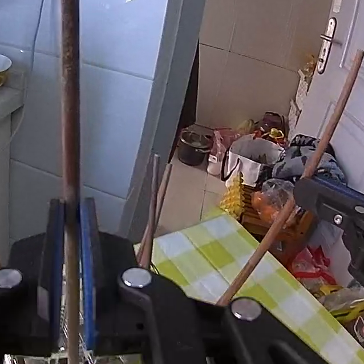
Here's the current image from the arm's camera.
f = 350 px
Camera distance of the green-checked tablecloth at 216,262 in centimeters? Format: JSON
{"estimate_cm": 60.8}

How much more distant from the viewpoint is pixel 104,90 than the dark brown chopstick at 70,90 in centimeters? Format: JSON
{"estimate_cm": 60.7}

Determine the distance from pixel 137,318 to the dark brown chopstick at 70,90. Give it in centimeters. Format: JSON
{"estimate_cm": 6.9}

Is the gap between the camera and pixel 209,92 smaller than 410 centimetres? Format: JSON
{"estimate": true}

